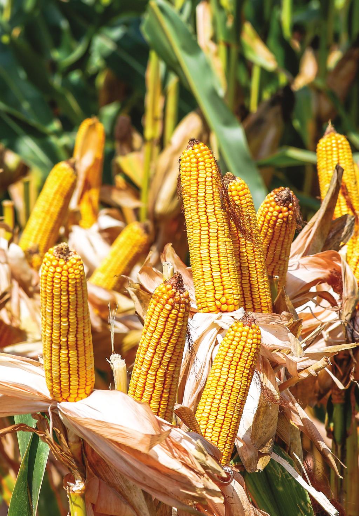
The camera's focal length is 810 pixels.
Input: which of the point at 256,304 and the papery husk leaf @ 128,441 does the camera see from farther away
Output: The point at 256,304.
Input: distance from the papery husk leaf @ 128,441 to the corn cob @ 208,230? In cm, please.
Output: 23.4 cm.
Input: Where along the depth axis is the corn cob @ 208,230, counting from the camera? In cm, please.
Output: 83.5 cm.
